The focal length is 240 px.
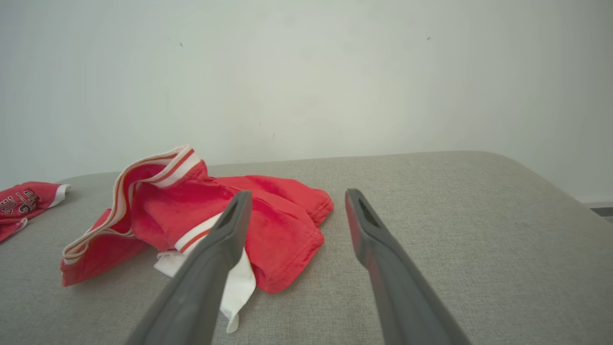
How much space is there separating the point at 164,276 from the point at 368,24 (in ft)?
1.931

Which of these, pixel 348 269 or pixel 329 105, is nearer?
pixel 348 269

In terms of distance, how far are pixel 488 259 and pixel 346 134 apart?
44.8cm

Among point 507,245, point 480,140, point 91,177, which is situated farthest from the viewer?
point 480,140

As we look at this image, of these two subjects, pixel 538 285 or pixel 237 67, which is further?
pixel 237 67

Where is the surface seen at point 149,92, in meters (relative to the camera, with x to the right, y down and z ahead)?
(-0.413, -0.208, 0.613)

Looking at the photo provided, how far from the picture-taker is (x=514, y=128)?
0.595 metres

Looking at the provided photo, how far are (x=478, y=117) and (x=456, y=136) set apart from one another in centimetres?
6.7

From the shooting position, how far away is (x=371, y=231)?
0.084m

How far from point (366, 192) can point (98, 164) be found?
2.779 ft

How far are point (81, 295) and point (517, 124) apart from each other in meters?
0.898

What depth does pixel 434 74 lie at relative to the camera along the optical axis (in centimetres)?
55.1

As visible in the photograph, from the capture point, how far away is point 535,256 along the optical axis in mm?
234

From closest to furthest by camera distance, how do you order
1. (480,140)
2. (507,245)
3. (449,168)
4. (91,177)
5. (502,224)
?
(507,245) < (502,224) < (449,168) < (91,177) < (480,140)

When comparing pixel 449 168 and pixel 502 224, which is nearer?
pixel 502 224

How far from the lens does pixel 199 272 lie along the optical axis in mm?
67

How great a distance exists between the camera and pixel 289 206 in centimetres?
26.0

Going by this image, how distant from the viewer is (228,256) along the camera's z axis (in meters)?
0.081

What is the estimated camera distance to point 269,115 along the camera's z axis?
0.622 m

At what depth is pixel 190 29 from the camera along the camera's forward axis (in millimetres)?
537

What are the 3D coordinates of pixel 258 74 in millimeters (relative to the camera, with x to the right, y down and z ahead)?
(-116, -237, 575)

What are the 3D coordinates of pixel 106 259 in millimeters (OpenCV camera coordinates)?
(-214, 95, 244)

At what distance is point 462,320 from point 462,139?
558mm
